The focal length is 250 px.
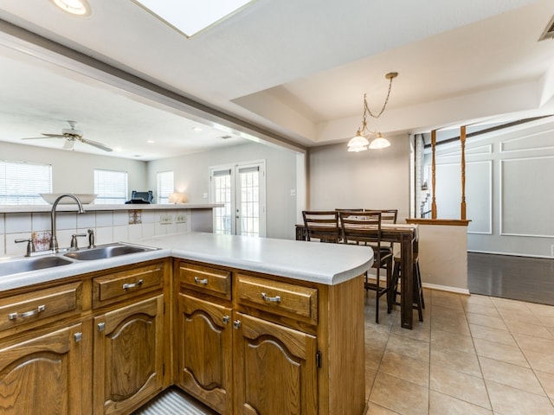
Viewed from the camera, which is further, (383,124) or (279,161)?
(279,161)

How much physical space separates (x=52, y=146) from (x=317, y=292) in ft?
22.6

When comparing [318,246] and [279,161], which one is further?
[279,161]

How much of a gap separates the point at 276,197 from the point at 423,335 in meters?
3.25

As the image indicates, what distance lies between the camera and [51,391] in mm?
1073

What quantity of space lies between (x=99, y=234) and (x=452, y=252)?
3906 mm

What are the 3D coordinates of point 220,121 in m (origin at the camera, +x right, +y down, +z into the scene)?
(-0.64, -0.97, 2.82)

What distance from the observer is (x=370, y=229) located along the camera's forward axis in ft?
8.32

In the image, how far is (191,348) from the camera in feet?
4.76

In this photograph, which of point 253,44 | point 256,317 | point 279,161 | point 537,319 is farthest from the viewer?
point 279,161

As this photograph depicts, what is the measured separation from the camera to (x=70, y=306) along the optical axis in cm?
113

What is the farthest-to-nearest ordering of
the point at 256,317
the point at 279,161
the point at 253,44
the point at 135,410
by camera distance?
the point at 279,161 → the point at 253,44 → the point at 135,410 → the point at 256,317

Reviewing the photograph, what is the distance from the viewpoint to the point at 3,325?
3.13 feet

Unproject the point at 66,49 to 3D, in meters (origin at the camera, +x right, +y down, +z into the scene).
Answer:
(-1.39, -1.04, 1.66)

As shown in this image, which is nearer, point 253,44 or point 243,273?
point 243,273

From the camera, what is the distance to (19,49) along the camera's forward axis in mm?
1509

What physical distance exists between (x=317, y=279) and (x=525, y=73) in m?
3.41

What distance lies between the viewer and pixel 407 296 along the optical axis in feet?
7.77

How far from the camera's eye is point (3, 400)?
96 centimetres

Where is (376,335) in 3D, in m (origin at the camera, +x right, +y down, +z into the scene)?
(0.90, 1.16, 2.28)

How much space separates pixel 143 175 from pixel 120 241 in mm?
6186

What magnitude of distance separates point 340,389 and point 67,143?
5.21 meters

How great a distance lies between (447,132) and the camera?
5.25 meters
